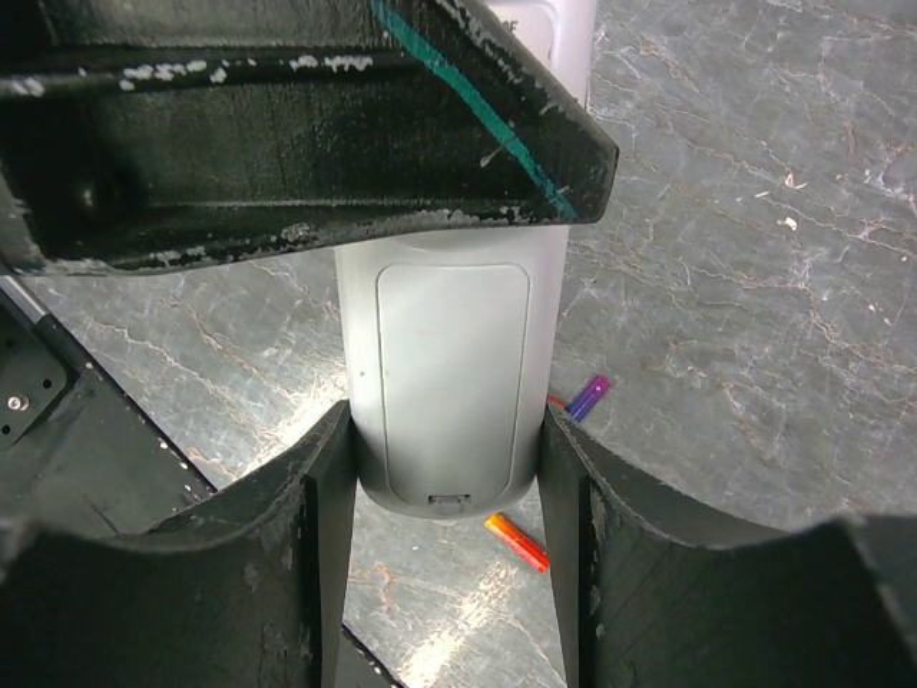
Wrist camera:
(1) What is the depth value of the slim white plastic remote control located at (447, 311)?
A. 20.0 cm B. 10.7 cm
Solution: B. 10.7 cm
